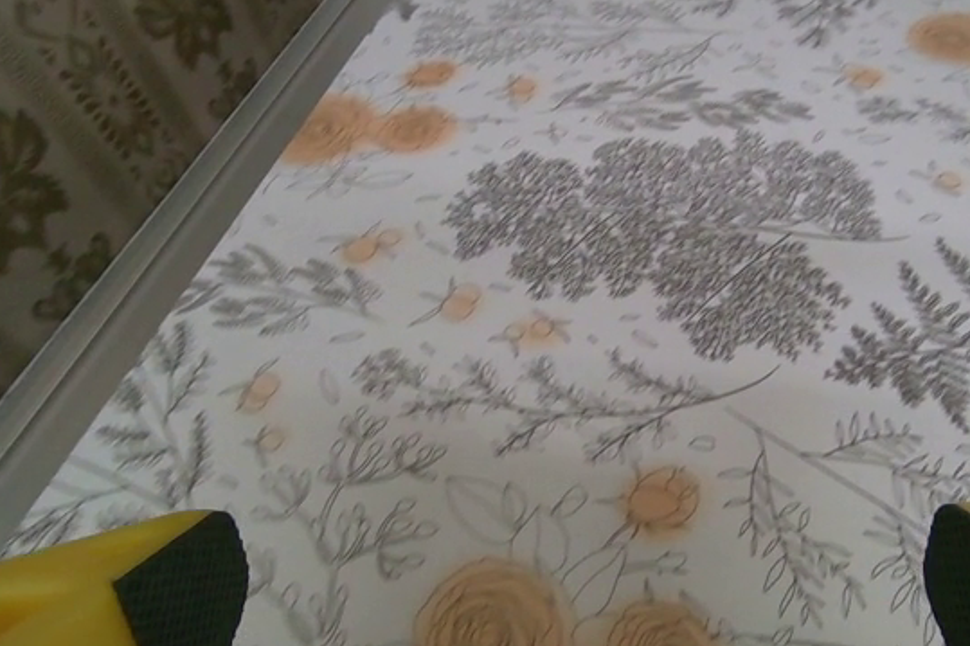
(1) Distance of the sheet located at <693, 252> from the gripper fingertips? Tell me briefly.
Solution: Straight-line range from the fingertips to the sheet: 16.2 centimetres.
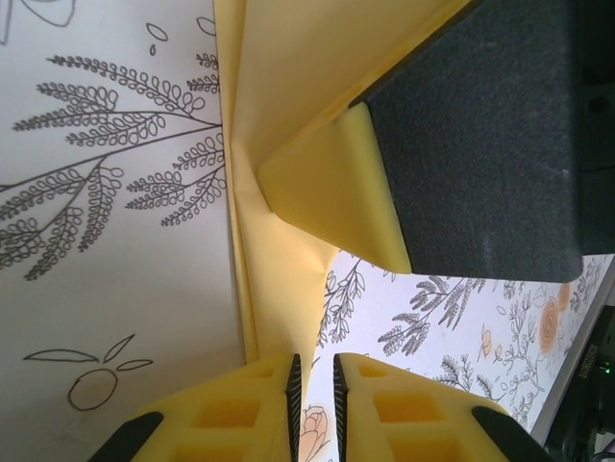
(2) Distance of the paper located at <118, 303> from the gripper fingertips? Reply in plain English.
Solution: Straight-line range from the fingertips to the paper located at <118, 303>: 4.9 centimetres.
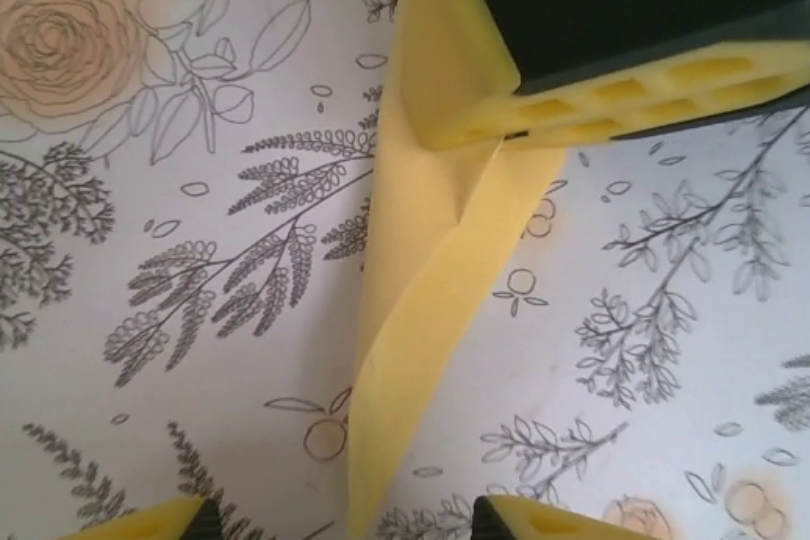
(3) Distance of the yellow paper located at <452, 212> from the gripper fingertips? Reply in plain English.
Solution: Straight-line range from the fingertips to the yellow paper: 6.2 centimetres.
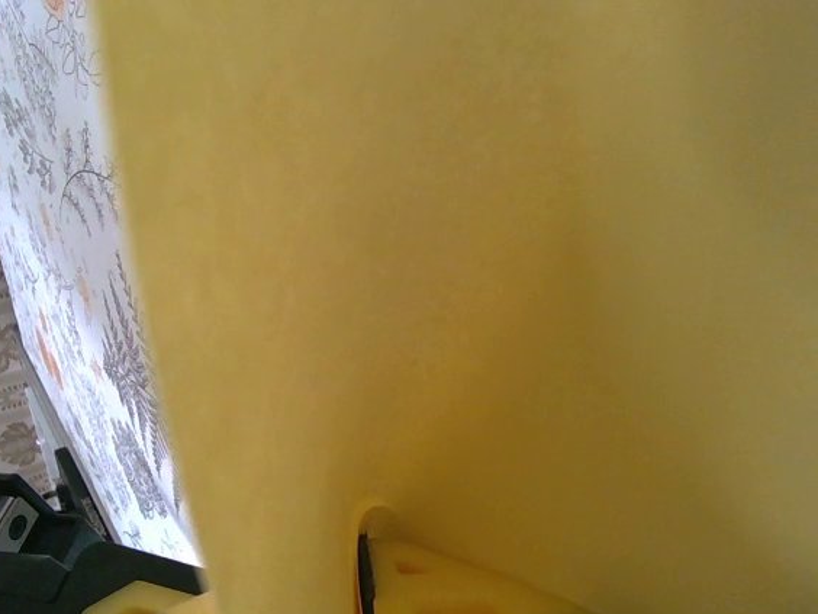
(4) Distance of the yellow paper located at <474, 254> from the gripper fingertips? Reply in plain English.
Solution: Straight-line range from the fingertips to the yellow paper: 5.5 centimetres.
